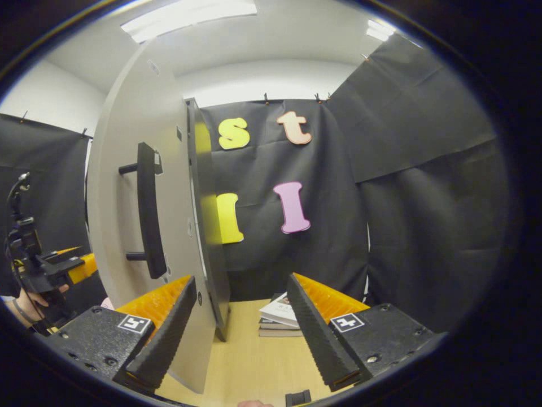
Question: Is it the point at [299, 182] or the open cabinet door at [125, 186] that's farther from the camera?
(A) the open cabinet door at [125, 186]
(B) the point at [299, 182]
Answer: B

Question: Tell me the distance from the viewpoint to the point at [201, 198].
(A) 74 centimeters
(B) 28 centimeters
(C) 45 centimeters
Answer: C

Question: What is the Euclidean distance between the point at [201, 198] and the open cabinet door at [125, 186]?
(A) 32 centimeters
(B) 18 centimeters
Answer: A

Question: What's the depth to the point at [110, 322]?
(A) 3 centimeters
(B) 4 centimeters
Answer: B

